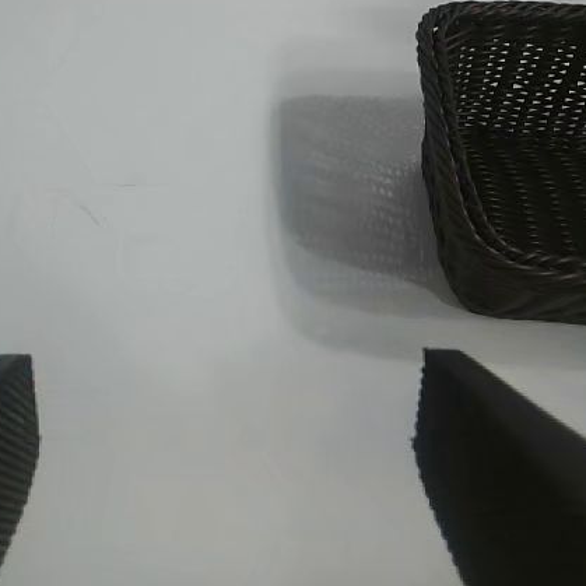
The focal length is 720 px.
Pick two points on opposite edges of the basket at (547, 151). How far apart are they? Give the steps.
True span ≈ 18.8 cm
Edges: (544, 3), (544, 319)
Span in the image = 319 - 3 = 316 px
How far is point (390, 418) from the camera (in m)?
0.374
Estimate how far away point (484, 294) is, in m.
0.391
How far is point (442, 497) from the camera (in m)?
0.114
